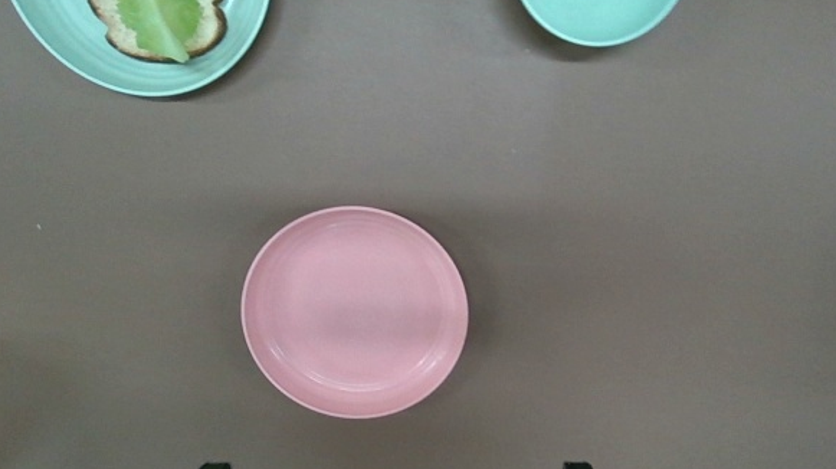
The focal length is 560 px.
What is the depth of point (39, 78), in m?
0.45
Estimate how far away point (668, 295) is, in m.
0.52
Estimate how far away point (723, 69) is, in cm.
46.7
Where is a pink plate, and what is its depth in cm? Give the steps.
Location: (354, 304)
Endpoints: (242, 312), (466, 312)
Size in pixels = 466 - 242 = 224 px
True size: about 19.7 cm
Depth = focal length * true size / size in pixels = 560 * 19.7 / 224 = 49.2 cm
